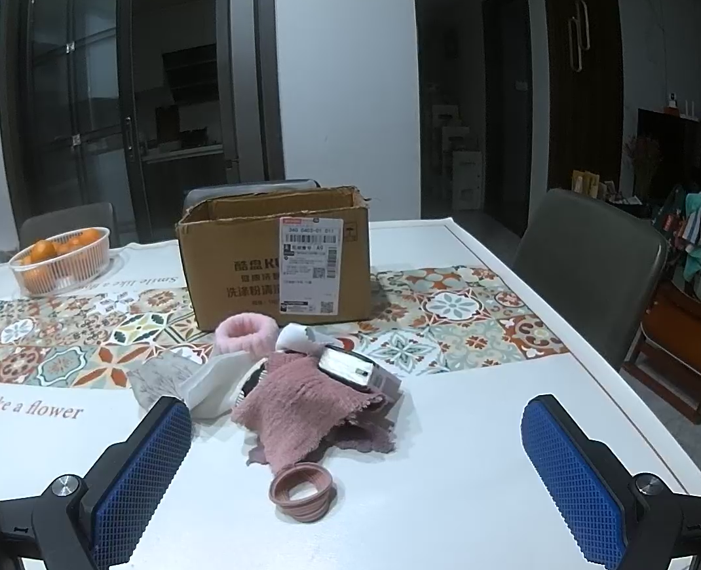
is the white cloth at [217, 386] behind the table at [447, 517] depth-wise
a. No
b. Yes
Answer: b
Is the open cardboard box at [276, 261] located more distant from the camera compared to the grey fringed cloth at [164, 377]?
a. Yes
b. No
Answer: a
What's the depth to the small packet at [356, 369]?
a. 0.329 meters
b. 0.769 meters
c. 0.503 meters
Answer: a
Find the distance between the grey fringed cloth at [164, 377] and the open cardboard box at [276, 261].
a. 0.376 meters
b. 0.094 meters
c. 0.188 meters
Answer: c
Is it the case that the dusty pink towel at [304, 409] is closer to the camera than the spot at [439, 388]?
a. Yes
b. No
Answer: a
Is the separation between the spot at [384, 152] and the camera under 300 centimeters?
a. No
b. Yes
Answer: b
